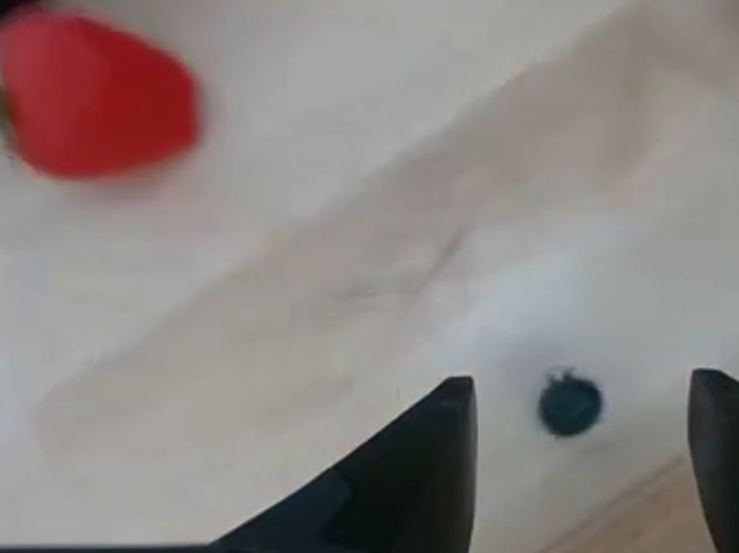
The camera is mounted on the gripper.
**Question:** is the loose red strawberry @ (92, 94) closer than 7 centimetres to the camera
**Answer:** No.

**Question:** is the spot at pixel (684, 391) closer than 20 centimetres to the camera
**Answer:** Yes.

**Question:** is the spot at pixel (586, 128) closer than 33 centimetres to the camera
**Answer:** Yes.

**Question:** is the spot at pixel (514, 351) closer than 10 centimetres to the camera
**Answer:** No.

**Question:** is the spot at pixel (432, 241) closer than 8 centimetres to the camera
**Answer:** No.

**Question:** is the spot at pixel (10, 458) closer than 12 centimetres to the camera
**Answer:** No.

